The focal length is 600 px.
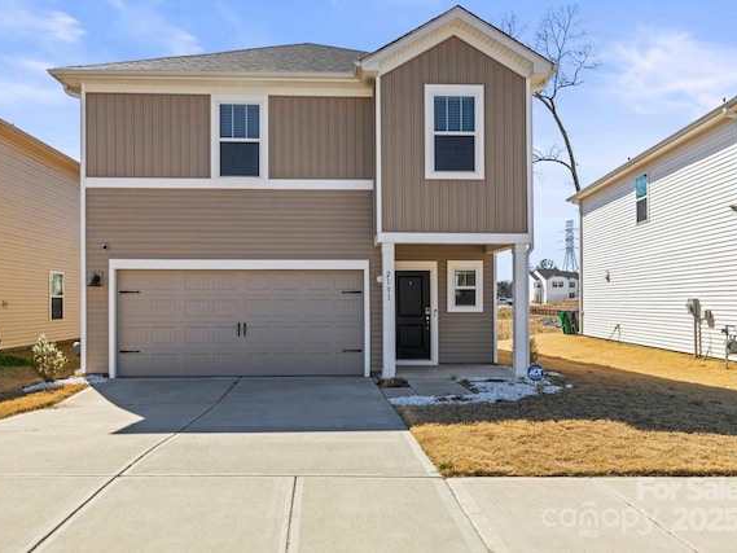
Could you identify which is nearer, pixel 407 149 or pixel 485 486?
pixel 485 486

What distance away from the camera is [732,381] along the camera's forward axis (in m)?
11.9

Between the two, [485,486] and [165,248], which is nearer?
[485,486]

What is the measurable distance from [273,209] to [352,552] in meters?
8.64

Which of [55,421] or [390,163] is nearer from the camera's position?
[55,421]

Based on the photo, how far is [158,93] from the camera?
1164cm

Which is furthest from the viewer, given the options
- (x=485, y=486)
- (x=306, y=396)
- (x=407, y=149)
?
(x=407, y=149)

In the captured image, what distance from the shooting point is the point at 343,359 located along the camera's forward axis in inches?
468

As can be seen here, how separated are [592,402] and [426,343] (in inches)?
189

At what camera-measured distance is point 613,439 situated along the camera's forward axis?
6591 mm

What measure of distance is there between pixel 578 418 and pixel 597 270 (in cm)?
1603

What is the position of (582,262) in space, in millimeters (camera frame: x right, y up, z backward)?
(8426, 563, -23913)

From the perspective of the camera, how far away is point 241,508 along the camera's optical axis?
4.59m

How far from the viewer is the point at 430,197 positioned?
11.2m

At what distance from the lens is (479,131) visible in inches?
448

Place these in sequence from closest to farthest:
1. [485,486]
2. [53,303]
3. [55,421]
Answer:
1. [485,486]
2. [55,421]
3. [53,303]

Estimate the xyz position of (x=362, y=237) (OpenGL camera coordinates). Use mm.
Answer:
(-129, 770, -11914)

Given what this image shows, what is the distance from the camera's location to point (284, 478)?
529 centimetres

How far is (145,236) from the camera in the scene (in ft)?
38.1

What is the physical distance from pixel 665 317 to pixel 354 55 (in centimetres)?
1126

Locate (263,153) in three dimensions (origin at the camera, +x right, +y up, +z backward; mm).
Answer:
(-2058, 2413, -11757)

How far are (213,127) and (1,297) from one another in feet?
26.5

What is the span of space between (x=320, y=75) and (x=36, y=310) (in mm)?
11259
